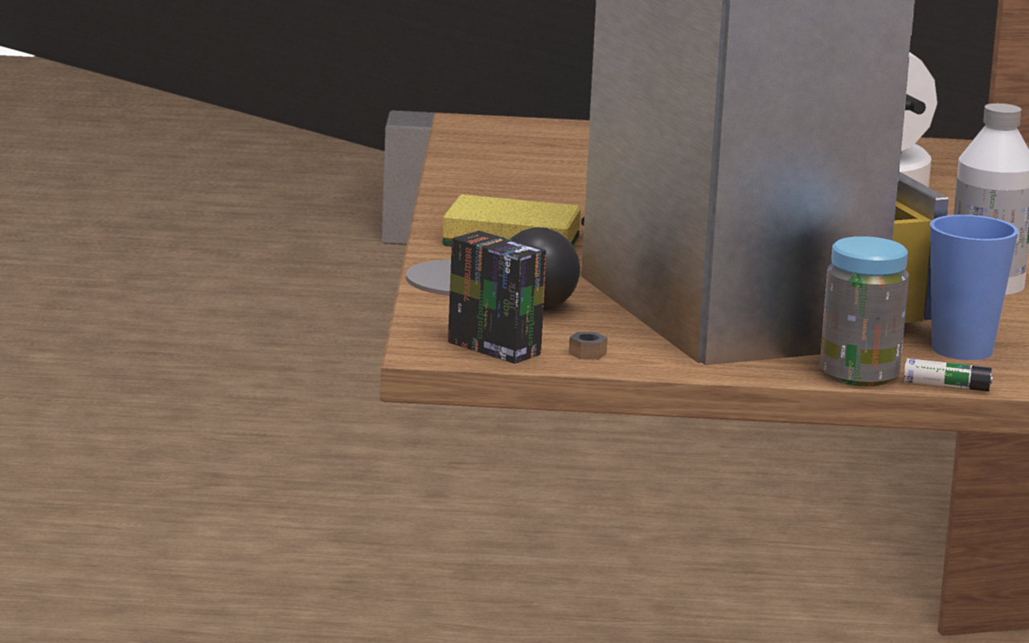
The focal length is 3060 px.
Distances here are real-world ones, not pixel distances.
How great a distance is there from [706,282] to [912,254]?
7.37 inches

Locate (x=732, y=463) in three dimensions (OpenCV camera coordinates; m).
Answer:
(0.340, 0.221, 4.770)

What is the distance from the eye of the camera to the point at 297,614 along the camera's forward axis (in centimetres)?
414.8

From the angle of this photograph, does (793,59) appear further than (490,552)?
No

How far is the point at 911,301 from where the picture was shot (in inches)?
95.51

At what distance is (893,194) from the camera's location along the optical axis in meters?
2.36

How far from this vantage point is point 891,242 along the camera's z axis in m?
2.32

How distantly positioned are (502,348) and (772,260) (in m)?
0.22

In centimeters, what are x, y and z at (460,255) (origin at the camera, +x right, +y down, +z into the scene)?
(-4.2, -5.1, 234.2)

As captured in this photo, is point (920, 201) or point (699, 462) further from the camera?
point (699, 462)

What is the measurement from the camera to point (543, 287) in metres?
2.33

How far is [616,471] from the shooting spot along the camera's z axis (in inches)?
185.60

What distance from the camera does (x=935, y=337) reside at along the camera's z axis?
2398mm

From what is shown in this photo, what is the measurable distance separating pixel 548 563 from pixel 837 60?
83.70 inches

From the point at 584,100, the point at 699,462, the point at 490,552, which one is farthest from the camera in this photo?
the point at 584,100

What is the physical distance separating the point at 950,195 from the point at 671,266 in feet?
1.78

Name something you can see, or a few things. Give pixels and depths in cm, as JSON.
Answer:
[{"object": "sponge", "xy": [508, 217], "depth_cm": 260.7}, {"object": "jar", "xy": [864, 311], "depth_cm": 229.2}]

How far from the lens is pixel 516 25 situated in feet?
20.08
